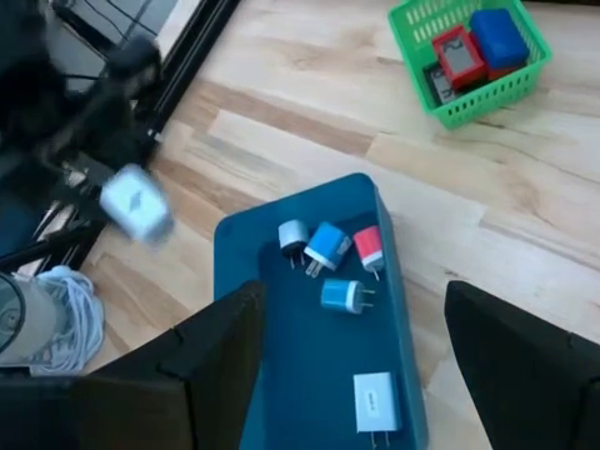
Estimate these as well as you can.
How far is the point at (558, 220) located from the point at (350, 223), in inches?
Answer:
The distance is about 7.7 inches.
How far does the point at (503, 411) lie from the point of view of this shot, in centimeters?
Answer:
Somewhere near 7.7 centimeters.
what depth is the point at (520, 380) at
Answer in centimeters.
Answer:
7.1 centimeters from the camera.
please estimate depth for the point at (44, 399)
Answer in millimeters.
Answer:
36 millimeters.
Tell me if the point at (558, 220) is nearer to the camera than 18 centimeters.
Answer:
No
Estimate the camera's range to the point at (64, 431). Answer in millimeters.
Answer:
Somewhere near 37 millimeters.
